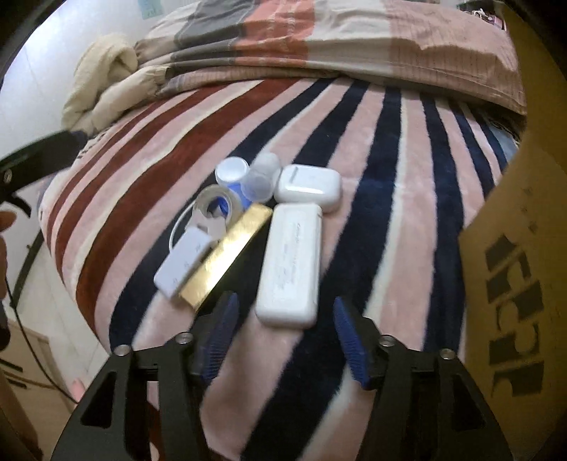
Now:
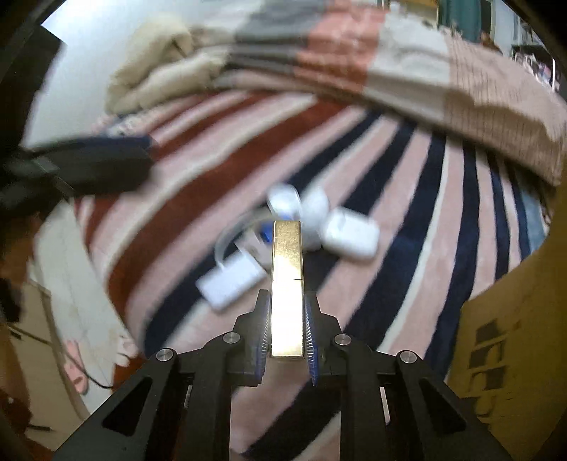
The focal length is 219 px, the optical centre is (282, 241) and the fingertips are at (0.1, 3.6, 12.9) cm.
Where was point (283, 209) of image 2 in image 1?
[231, 179]
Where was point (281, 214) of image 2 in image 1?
[230, 183]
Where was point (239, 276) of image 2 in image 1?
[188, 254]
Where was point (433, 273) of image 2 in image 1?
[414, 209]
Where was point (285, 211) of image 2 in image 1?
[234, 180]
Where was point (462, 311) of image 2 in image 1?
[461, 243]
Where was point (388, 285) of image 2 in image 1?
[363, 228]
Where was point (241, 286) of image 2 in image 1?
[190, 265]
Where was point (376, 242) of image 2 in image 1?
[338, 186]
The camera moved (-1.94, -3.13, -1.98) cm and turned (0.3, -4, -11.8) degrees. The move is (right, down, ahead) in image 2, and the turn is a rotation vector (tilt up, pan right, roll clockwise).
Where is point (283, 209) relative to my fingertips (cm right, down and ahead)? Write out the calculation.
Same point in image 1: (231, 179)
Lens distortion: too large to triangulate
Estimated depth ≈ 19.6 cm
Right of the camera = (x - centre x) * depth / focal length = (283 - 282) * 19.6 / 219 = 0.1 cm
Down from the camera = (y - centre y) * depth / focal length = (209 - 241) * 19.6 / 219 = -2.9 cm
Offset = (right, down, depth) - fingertips = (0.1, -2.9, 19.6) - (0.1, 3.6, 12.9) = (0.0, -6.5, 6.7) cm
Between the fingers? no
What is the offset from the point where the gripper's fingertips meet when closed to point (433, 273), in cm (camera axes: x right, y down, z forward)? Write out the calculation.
Same point in image 1: (414, 209)
Lens distortion: too large to triangulate
Estimated depth ≈ 16.5 cm
Right of the camera ≈ 13.9 cm
Down from the camera ≈ 2.9 cm
Offset = (right, down, depth) - fingertips = (13.9, 2.9, 16.5) - (0.1, 3.6, 12.9) = (13.8, -0.7, 3.6) cm
Between the fingers? no
